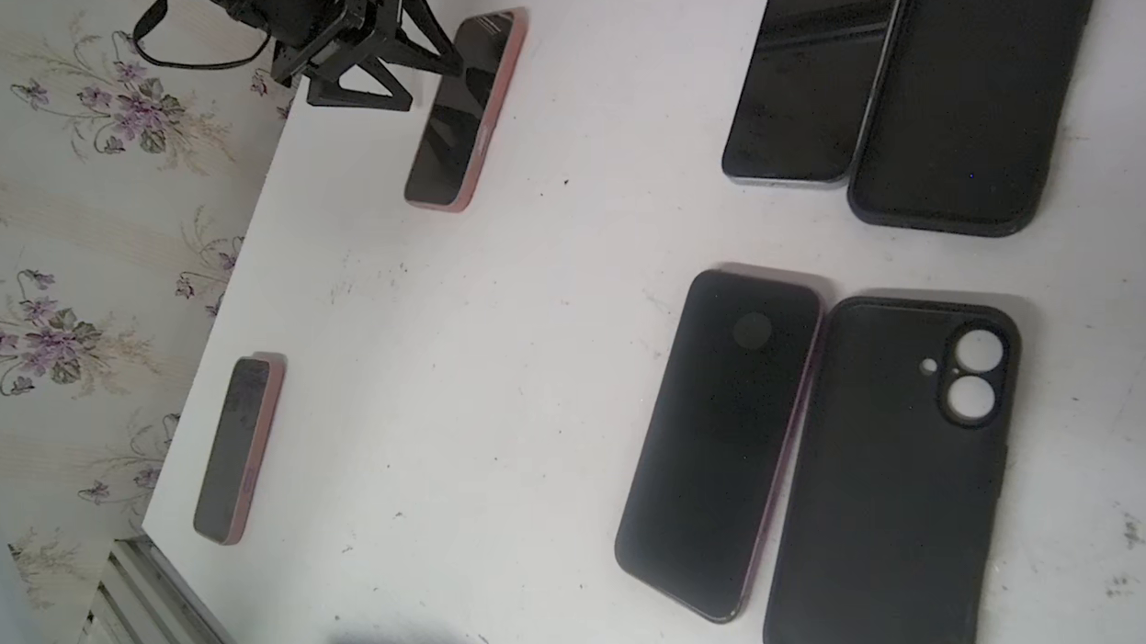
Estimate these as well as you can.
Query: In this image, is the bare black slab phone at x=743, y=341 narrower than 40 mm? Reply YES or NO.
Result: NO
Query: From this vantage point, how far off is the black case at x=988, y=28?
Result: 270 mm
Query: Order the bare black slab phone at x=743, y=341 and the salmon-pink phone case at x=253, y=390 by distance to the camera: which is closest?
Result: the bare black slab phone
